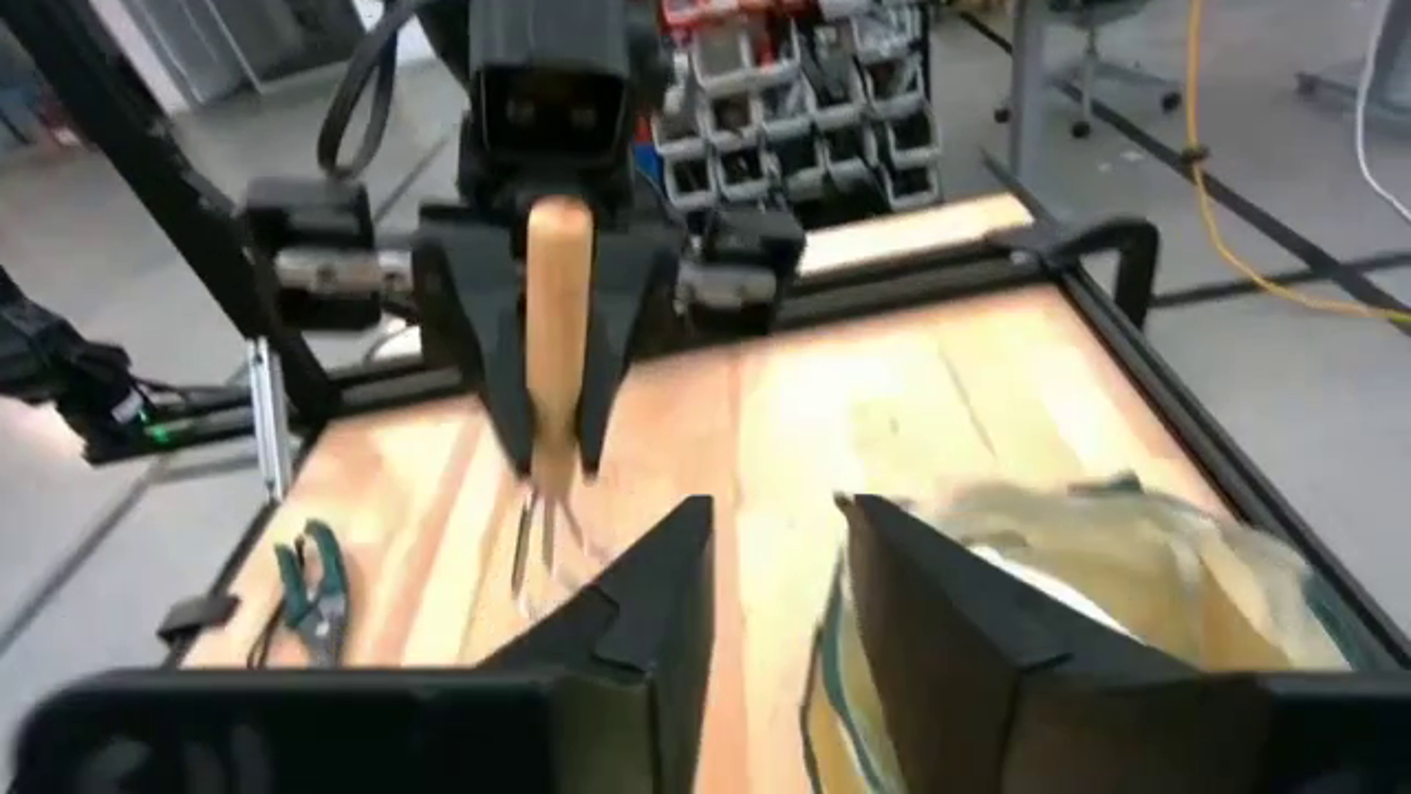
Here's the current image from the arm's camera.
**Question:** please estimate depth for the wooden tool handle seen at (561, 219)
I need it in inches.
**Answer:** 6.9 in.

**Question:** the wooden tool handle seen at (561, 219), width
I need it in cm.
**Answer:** 1.6 cm.

